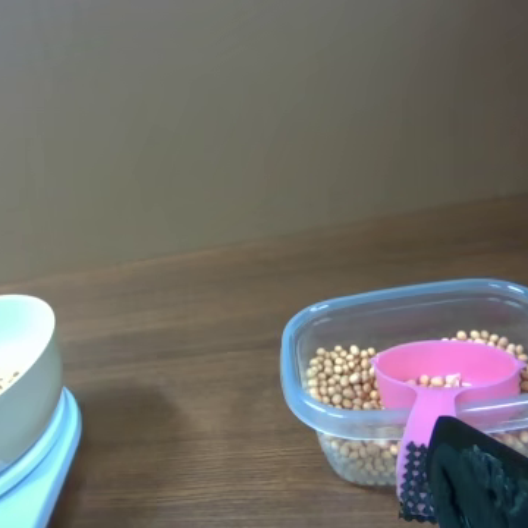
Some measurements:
Please find the distance between the tub at pixel <321, 330> and the gripper's fingertips.
24.7 cm.
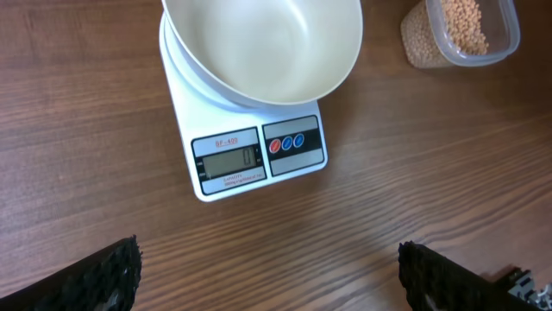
Please find the distance between the display at pixel <226, 157> and the gripper's fingertips.
18.8 cm.
